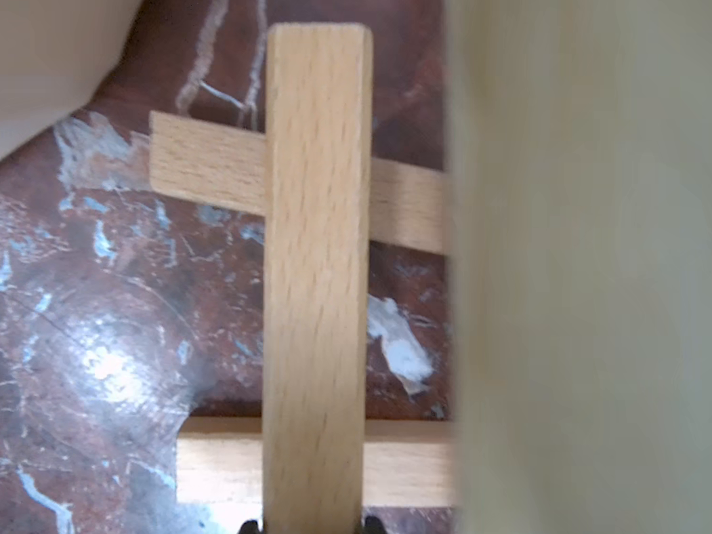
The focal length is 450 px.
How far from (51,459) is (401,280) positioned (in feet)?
0.38

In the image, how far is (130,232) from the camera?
124 mm

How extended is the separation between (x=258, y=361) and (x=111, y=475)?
2.19 inches

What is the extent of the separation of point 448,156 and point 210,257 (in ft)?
0.24

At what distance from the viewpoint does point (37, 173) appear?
0.12m

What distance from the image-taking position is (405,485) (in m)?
0.14

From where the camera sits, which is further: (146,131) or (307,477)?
(146,131)

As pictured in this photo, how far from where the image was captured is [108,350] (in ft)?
0.41

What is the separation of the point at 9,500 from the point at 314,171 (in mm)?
133

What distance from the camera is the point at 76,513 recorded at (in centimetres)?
12.8

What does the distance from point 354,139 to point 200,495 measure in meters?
0.10

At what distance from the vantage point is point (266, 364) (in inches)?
3.41

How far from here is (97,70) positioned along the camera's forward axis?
11.1cm

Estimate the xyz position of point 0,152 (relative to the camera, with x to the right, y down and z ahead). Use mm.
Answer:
(-90, -27, 106)

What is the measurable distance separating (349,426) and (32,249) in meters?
0.10

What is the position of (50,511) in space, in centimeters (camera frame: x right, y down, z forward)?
(-9.3, 7.0, 12.7)

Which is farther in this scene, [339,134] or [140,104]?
[140,104]

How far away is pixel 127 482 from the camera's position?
0.425 feet

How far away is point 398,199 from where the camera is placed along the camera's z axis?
0.427ft

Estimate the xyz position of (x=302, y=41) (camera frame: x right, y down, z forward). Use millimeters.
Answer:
(-11, -40, 87)

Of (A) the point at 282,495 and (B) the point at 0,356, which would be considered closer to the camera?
(A) the point at 282,495
